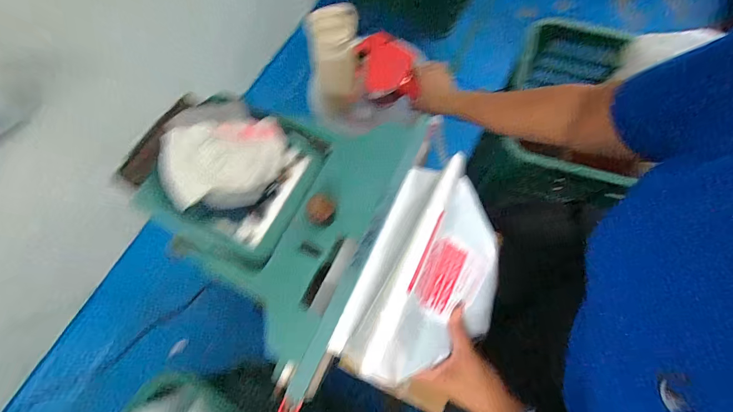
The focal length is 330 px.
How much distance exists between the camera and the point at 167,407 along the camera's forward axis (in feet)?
1.490

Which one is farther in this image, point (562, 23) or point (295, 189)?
point (562, 23)

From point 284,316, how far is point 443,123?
0.450m

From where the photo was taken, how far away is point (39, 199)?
0.802 metres

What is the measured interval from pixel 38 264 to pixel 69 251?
67 mm

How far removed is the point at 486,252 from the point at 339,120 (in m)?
0.401

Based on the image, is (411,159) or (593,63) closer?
(411,159)

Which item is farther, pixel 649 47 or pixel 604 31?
pixel 604 31

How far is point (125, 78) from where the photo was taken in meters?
0.733

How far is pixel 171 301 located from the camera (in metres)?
0.788

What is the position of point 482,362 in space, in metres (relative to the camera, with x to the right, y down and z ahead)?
(0.132, 0.179, 0.379)

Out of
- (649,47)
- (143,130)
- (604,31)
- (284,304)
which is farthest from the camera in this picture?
(143,130)

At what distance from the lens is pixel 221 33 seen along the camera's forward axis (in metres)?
0.693

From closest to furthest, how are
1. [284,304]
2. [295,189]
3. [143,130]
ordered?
[284,304] → [295,189] → [143,130]

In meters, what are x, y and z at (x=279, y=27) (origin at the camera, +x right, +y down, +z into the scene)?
(-0.177, -0.364, 0.676)

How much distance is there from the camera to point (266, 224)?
40.6cm

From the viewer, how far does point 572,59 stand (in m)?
0.789

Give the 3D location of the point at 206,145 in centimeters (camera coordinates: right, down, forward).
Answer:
(-18.7, -7.0, 38.7)

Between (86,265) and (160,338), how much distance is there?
1.269ft

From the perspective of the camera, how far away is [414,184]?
0.443 metres

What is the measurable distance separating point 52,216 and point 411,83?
93.9 cm

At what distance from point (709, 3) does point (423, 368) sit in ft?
3.409

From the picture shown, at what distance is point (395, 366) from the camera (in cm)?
33.8
